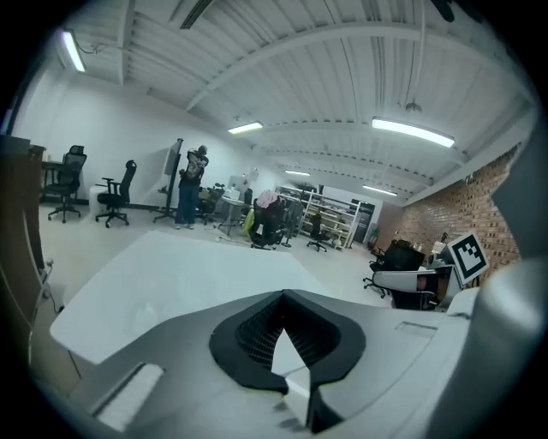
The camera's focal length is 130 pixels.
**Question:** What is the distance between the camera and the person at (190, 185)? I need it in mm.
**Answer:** Looks like 2267 mm.

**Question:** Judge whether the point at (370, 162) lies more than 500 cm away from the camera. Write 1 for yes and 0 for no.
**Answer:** 0

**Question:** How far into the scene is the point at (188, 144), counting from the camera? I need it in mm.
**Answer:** I'd estimate 2744 mm.

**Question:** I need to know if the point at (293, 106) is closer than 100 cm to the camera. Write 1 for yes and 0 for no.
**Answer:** 0

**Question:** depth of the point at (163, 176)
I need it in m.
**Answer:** Around 2.552 m.

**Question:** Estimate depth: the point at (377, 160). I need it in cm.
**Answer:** That's 266.5 cm.

